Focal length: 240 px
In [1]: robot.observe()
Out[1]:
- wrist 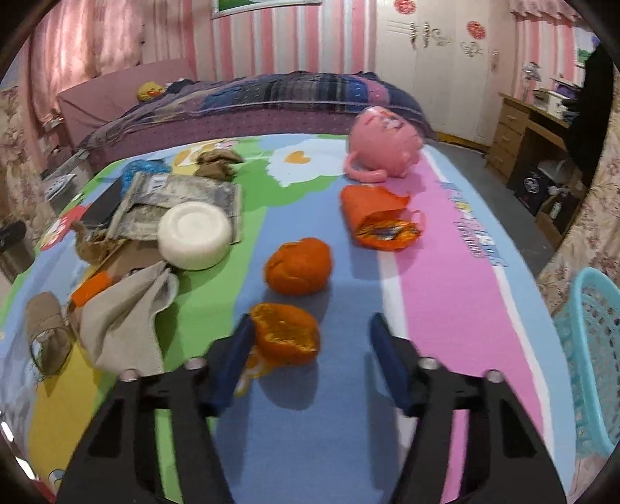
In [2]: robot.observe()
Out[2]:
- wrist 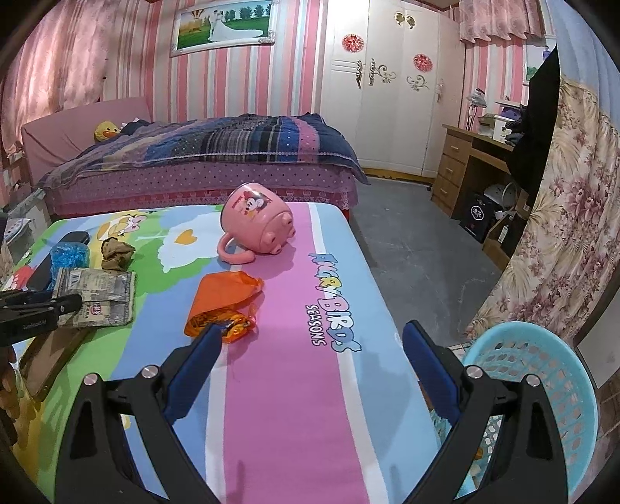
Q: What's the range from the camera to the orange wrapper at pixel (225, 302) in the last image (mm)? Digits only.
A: 196
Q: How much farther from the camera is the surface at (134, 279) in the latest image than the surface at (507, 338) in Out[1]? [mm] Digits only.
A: 116
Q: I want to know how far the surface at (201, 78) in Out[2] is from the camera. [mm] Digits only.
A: 2102
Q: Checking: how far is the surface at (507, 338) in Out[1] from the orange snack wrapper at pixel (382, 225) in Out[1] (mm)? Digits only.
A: 131
